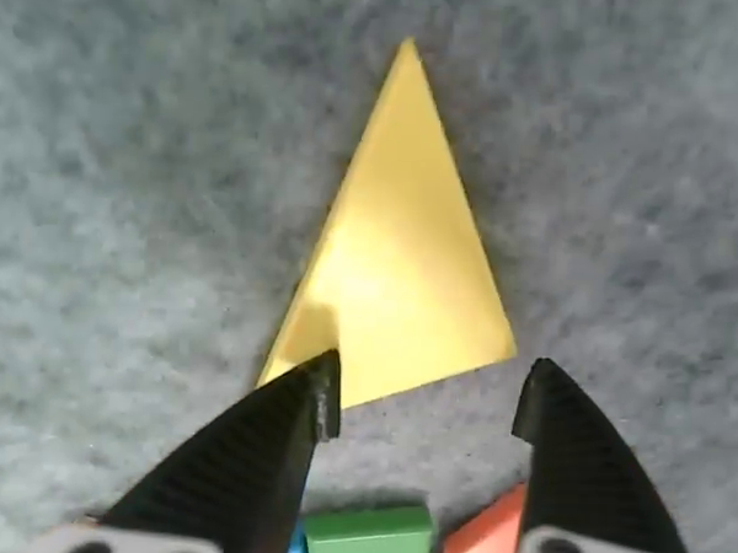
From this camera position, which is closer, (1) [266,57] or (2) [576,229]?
(1) [266,57]

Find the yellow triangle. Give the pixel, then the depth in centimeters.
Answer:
[399,279], 10.8 centimeters

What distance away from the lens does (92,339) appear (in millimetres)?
119

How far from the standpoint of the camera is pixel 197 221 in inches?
4.11

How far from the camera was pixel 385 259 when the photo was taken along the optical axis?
0.10m

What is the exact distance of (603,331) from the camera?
0.13m

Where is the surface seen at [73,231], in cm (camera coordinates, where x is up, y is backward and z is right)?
(0.8, -10.4, -5.6)

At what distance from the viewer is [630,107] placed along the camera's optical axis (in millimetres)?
96

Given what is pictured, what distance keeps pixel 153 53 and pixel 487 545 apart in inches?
5.69

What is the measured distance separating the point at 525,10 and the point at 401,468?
113mm

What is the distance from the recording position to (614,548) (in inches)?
2.87

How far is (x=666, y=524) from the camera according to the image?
80mm

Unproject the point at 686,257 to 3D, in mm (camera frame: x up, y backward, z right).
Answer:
(4, -115, 64)

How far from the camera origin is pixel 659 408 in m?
0.14

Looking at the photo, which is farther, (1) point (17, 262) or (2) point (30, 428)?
(2) point (30, 428)

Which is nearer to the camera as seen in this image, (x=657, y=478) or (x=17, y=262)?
(x=17, y=262)

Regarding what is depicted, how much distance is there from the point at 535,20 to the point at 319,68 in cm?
3.5
